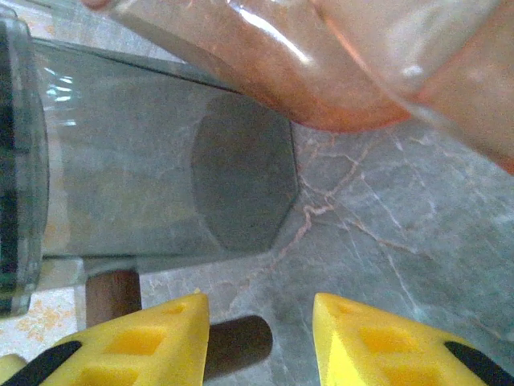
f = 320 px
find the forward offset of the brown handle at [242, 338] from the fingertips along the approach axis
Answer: That'd be 17 mm.
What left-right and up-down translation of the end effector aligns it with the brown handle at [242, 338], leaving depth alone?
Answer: It needs 8 mm left and 34 mm down.
